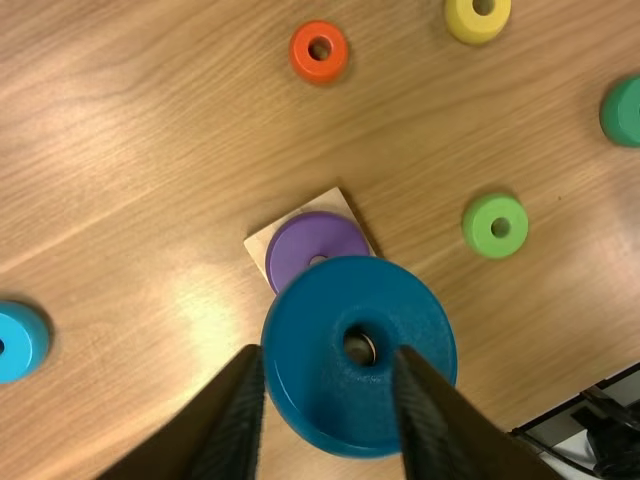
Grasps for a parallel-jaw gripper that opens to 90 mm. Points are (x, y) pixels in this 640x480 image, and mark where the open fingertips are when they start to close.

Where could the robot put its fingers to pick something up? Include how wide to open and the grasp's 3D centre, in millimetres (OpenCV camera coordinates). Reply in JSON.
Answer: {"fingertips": [[275, 43], [356, 70]], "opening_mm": 65, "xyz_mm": [-5, -138, 297]}

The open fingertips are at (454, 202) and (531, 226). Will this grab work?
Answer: Yes

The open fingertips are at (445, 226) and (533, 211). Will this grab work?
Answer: Yes

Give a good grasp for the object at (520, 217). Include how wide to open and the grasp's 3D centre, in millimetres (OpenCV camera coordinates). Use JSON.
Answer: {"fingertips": [[479, 266], [501, 181]], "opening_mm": 74, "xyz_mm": [141, -11, 330]}

